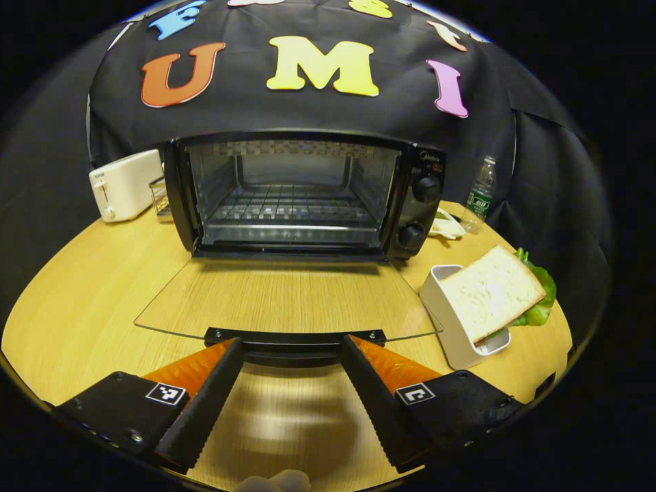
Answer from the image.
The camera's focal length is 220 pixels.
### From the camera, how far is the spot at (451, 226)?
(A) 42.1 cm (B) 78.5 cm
A

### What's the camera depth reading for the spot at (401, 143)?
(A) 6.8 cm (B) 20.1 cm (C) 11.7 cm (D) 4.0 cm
B

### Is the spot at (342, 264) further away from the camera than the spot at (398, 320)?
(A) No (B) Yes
B

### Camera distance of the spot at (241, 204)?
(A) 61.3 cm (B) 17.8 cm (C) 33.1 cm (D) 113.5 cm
C

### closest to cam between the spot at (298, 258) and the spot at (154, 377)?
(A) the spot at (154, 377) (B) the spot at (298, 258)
A

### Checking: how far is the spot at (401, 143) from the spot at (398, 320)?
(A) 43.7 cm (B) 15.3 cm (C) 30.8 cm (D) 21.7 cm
D

